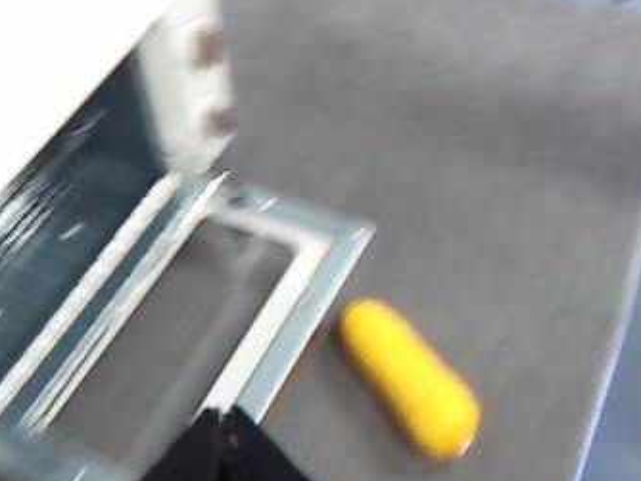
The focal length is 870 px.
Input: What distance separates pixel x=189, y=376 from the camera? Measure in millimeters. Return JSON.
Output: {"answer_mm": 637}
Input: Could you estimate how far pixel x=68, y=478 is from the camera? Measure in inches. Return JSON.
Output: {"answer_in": 21.7}
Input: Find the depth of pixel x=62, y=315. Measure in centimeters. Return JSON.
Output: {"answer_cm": 61.8}
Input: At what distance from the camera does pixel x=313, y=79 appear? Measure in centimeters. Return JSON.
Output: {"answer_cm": 83.1}
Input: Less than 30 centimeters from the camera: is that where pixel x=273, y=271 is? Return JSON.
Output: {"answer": false}
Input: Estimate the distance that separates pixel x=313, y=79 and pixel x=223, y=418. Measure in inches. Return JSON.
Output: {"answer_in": 28.8}
